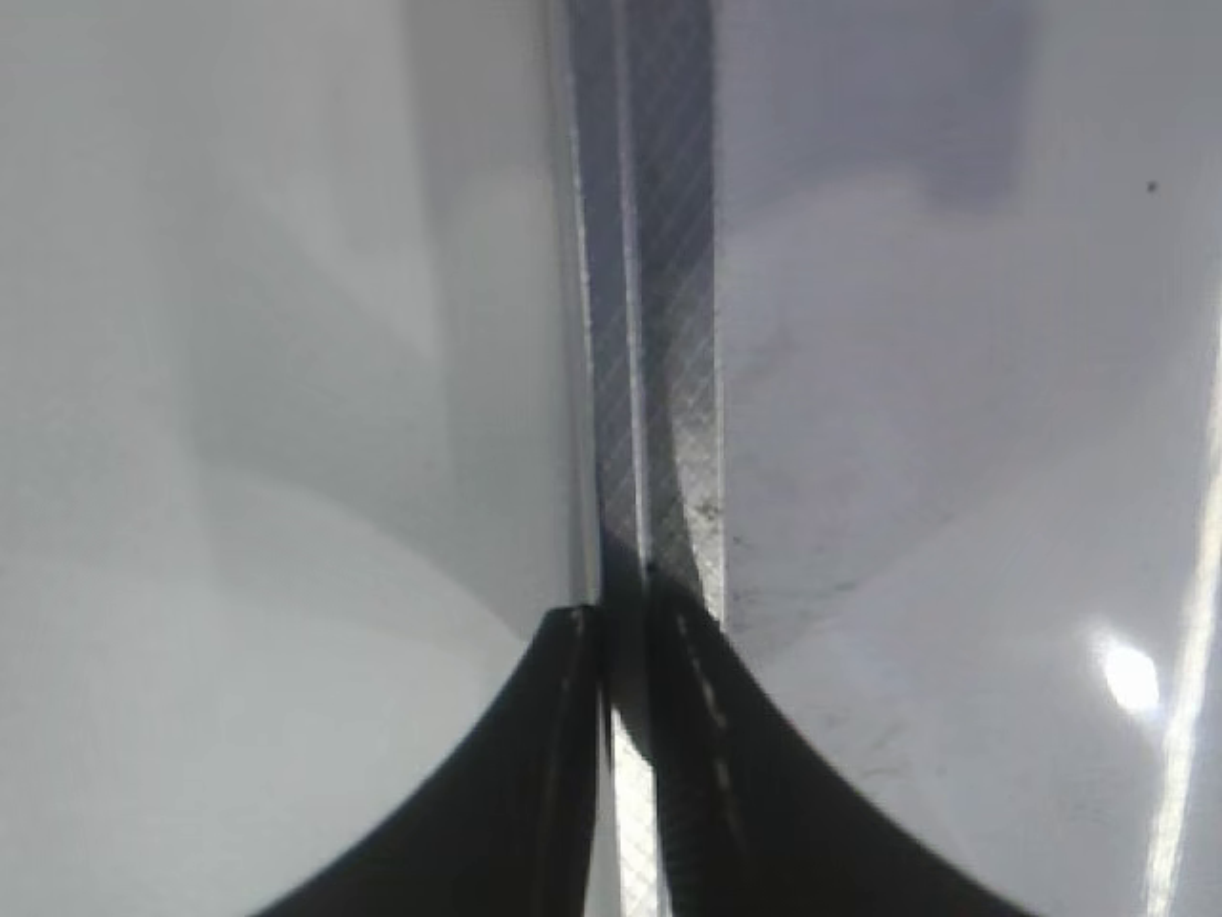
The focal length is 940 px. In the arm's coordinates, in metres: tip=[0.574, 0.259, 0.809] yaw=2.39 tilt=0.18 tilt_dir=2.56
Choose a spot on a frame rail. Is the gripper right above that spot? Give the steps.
Frame rail: pixel (650, 287)
Spot straight below the gripper: (629, 674)
Gap right in the picture: about 0.002 m
Gap up in the picture: about 0.050 m
Picture right, in the arm's axes = (cos(yaw), sin(yaw)) = (cos(2.39), sin(2.39)) = (-0.731, 0.683)
Picture up, in the arm's axes = (-sin(yaw), cos(yaw)) = (-0.683, -0.731)
Move = gap right * picture right + gap up * picture up = 0.002 * (-0.731, 0.683) + 0.050 * (-0.683, -0.731) = (-0.036, -0.035) m
Target = tip + move = (0.574, 0.259) + (-0.036, -0.035) = (0.538, 0.224) m
Length of the move = sqrt((-0.036)^2 + (-0.035)^2) = 0.050 m
Lined up (within 0.02 m)? 0.050 >= 0.02, so no
